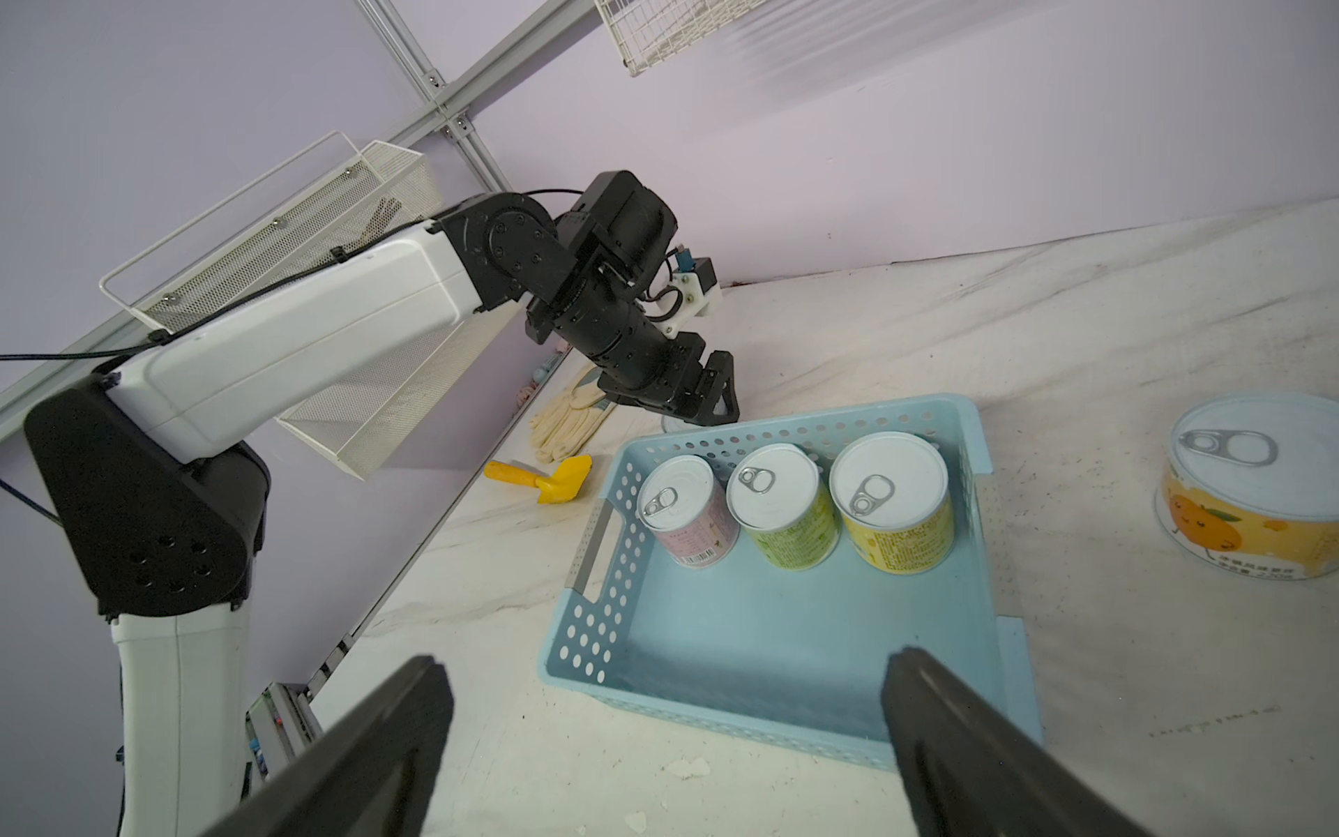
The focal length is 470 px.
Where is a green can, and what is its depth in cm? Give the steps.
Location: (778, 501)
Edge pixels: (749, 535), (821, 481)
Apparent size = √((821 - 749)² + (535 - 481)²) = 90 px
Real size ≈ 6.6 cm
Depth = focal length · real size / apparent size = 470 · 6.6 / 90 = 34.5 cm
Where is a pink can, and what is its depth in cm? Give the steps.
Location: (685, 515)
Edge pixels: (655, 469), (727, 552)
Apparent size = √((727 - 655)² + (552 - 469)²) = 110 px
Real size ≈ 9.5 cm
Depth = focal length · real size / apparent size = 470 · 9.5 / 110 = 40.6 cm
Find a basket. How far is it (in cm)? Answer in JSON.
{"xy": [746, 649], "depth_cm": 36.1}
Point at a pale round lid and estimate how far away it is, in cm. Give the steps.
Location: (890, 472)
Edge pixels: (888, 432), (888, 529)
Apparent size = 529 - 432 = 97 px
Real size ≈ 6.9 cm
Depth = focal length · real size / apparent size = 470 · 6.9 / 97 = 33.4 cm
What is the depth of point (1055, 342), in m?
0.401
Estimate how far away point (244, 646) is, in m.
0.308
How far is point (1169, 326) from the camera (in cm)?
36.4
